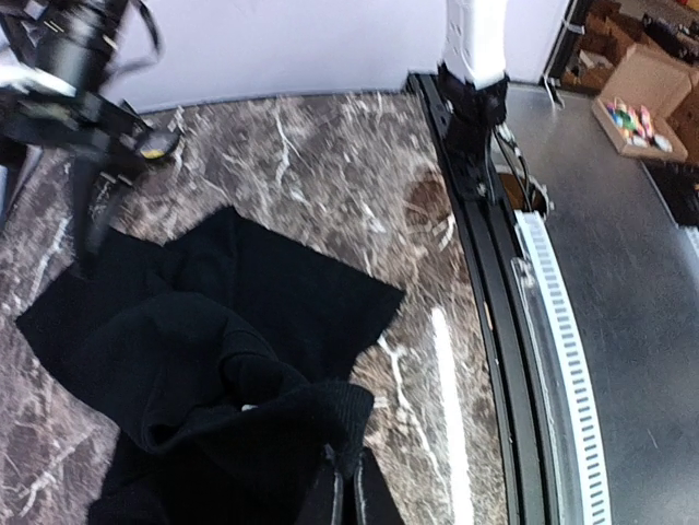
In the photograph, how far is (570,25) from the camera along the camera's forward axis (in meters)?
0.493

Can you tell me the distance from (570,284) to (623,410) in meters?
0.170

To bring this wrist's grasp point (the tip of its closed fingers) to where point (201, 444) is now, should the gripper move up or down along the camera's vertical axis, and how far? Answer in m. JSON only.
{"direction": "down", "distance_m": 0.101}

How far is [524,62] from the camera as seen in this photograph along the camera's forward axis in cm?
59.2

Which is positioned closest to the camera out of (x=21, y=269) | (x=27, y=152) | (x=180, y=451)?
(x=27, y=152)

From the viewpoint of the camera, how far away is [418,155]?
51.0 centimetres

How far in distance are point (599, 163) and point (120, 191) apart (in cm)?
67.2

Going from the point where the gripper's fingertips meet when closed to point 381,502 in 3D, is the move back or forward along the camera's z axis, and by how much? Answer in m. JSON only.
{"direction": "back", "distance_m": 0.027}

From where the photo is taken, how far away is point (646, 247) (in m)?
0.438

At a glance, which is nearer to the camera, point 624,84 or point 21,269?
point 21,269

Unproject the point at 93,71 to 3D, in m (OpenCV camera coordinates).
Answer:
(-0.142, -0.110, 0.163)

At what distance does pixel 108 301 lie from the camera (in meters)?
0.383

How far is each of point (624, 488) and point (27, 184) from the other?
98.1 cm

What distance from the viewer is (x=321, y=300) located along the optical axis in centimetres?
39.4

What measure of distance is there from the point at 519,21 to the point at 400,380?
0.620 meters

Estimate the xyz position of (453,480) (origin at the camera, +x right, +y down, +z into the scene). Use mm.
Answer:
(107, 205, 304)

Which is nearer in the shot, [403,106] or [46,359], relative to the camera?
[46,359]

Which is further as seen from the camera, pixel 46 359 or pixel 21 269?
pixel 21 269

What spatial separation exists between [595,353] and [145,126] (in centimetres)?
72.2

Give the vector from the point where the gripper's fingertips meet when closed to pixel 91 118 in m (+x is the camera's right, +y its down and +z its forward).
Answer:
(-0.127, -0.126, 0.057)

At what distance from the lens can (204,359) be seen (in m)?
0.332

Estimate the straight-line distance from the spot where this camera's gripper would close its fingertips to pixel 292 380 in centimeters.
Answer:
20.9

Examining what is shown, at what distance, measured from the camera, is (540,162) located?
0.511 meters

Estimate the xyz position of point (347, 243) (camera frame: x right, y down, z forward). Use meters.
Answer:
(0.008, -0.024, 0.434)

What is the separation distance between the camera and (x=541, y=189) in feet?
1.574

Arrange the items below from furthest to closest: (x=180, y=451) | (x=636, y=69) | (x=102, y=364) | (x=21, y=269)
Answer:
(x=636, y=69) > (x=21, y=269) > (x=102, y=364) > (x=180, y=451)

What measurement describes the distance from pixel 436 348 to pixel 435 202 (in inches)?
7.55
